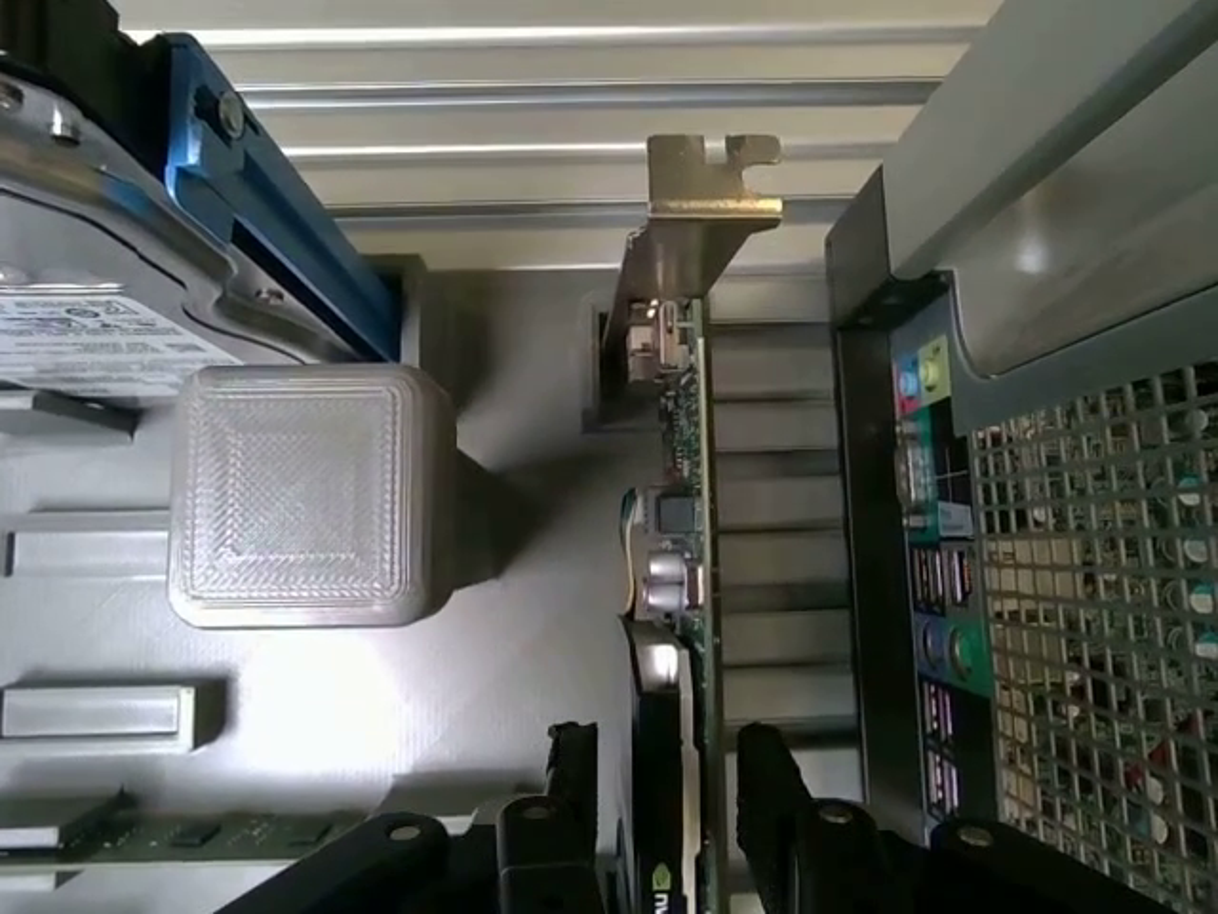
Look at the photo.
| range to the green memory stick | 19.6 cm |
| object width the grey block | 3.0 cm |
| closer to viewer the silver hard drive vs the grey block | the grey block |
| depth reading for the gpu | 14.4 cm |
